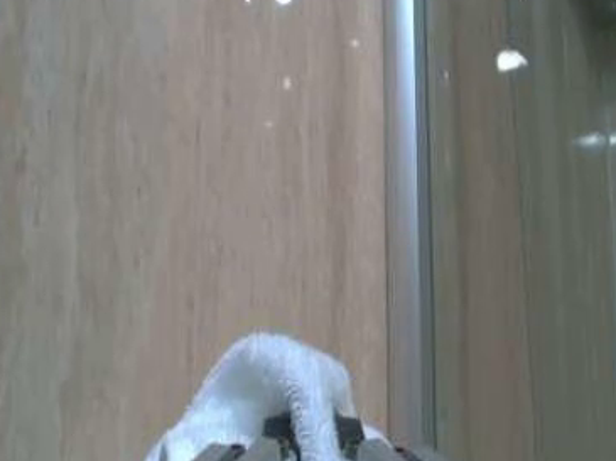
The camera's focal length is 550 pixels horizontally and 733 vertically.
(1) Which object lies further away from the lens, the spot at (179, 348) or the spot at (424, 63)?
1) the spot at (179, 348)
2) the spot at (424, 63)
Solution: 2
(2) Which object lies further away from the lens, the spot at (117, 120) or the spot at (16, 218)?
1) the spot at (117, 120)
2) the spot at (16, 218)
Solution: 1
(3) Check whether the distance from the camera to the spot at (76, 439) is below 14 cm.
1) No
2) Yes
Solution: 1
(4) Not the pixel distance, the real one: how far is the spot at (53, 267) from the spot at (16, 218)?
1) 2.0 cm
2) 3.2 cm
3) 0.8 cm
4) 1.2 cm
Solution: 2
(5) How far away from the viewer does the spot at (86, 284) sit?
1) 16.2 cm
2) 35.5 cm
3) 7.4 cm
4) 77.8 cm
Solution: 2
(6) Estimate the camera's range to the spot at (53, 267).
1) 34.1 cm
2) 69.1 cm
Solution: 1
(7) How far from the spot at (117, 120) is the spot at (86, 284)?
1) 9.2 cm
2) 4.8 cm
3) 17.5 cm
4) 33.4 cm
Solution: 1
